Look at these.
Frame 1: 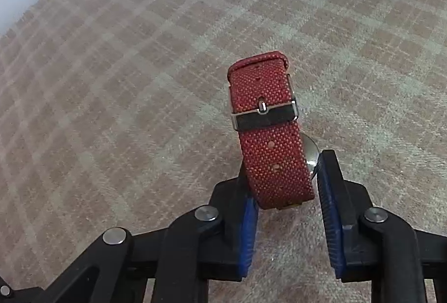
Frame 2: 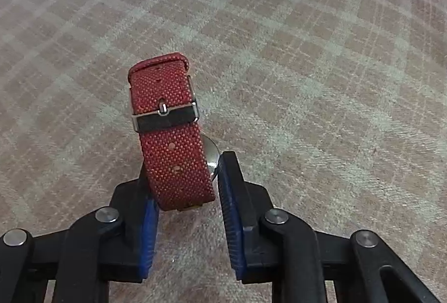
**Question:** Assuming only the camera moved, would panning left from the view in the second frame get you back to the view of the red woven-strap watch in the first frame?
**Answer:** Yes.

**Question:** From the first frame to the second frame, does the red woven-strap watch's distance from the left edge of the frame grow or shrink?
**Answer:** Shrink.

